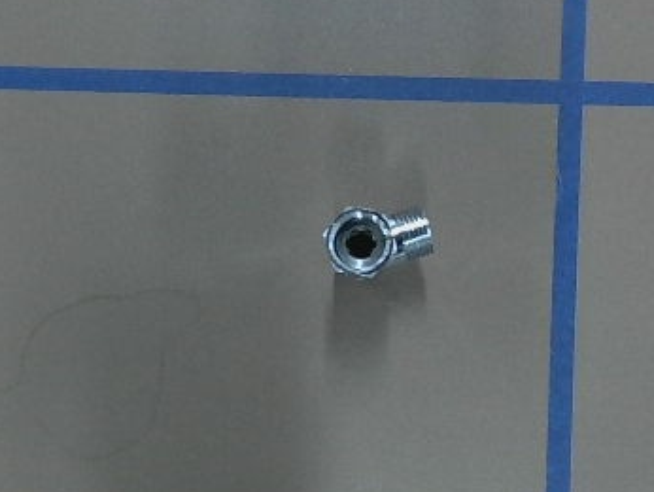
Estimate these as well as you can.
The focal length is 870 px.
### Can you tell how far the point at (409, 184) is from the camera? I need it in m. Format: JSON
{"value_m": 0.372}

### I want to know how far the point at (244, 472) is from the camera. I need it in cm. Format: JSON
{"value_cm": 36.8}

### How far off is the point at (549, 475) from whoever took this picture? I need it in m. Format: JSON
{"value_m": 0.364}

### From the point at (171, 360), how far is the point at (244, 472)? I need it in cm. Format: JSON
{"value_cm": 5.7}

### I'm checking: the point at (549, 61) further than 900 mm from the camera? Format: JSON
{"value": false}

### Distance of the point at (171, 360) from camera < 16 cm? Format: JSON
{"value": false}

